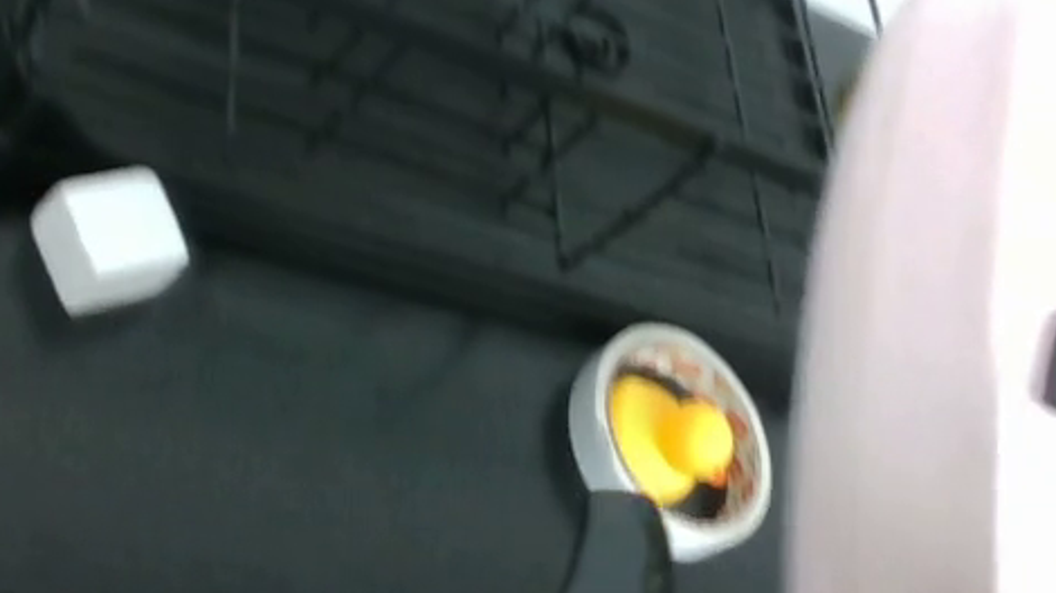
**Determine the physical width of the white plug at x=113, y=241.
(A) 24.7 centimeters (B) 4.5 centimeters (C) 7.9 centimeters (D) 14.0 centimeters**
B

**Distance, the rack at x=360, y=126 to the white plug at x=113, y=241?
(A) 3.8 centimeters (B) 25.8 centimeters (C) 13.6 centimeters (D) 7.1 centimeters**
C

**The white plug at x=113, y=241 and the rack at x=360, y=126: which is further from the camera?
(A) the rack (B) the white plug**
A

